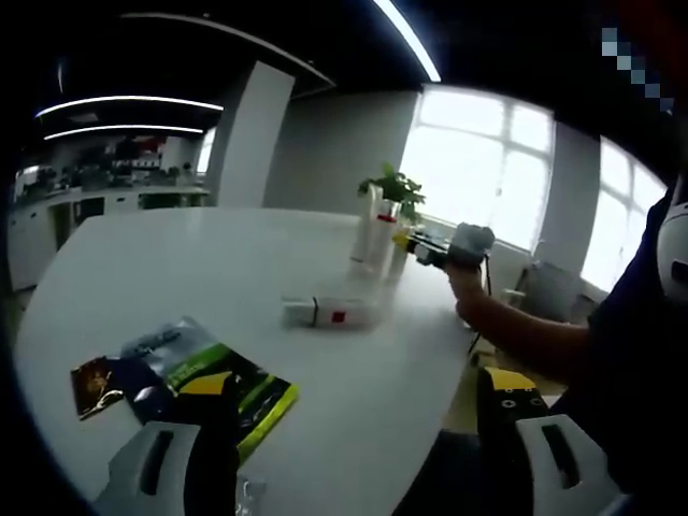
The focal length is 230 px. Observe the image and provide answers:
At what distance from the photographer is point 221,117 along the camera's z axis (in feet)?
7.468

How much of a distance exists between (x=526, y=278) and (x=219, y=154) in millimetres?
3835

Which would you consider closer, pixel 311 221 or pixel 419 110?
pixel 311 221

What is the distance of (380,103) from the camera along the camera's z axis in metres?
2.437

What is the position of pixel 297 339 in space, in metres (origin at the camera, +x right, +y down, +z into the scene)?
(-0.063, 0.076, 0.241)

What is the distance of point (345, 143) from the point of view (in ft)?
9.113

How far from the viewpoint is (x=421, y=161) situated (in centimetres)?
235.5

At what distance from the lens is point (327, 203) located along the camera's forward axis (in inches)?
119.76

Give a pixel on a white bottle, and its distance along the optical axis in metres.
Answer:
(323,313), 0.270 metres

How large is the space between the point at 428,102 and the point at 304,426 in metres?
3.125

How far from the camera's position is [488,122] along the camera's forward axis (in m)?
1.824

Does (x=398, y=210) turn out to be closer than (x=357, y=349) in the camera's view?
No

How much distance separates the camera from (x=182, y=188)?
6.616 feet

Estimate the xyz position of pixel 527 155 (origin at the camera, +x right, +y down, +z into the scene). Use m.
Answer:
(1.871, -1.248, 1.681)

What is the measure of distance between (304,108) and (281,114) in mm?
730

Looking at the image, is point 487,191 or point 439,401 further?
point 487,191

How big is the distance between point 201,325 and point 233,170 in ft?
9.590

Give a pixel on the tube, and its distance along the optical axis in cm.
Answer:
(362, 231), 45.6 cm

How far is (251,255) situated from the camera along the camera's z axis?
17.81 inches
